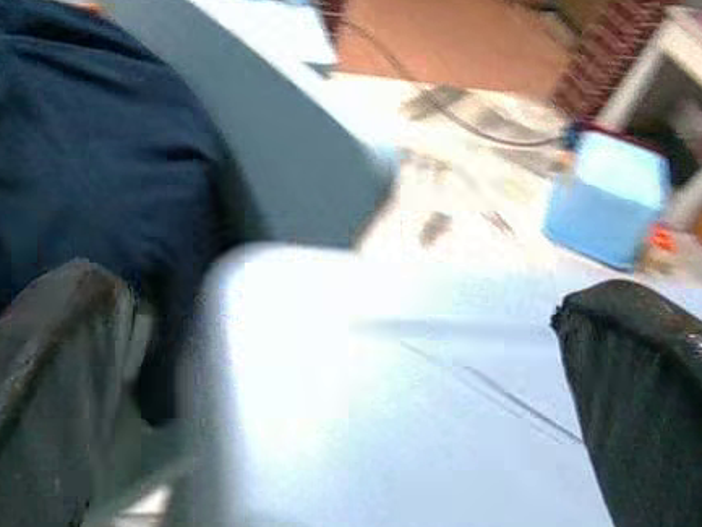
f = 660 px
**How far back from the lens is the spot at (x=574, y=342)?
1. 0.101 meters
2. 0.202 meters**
1

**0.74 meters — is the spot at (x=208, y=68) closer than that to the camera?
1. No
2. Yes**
2

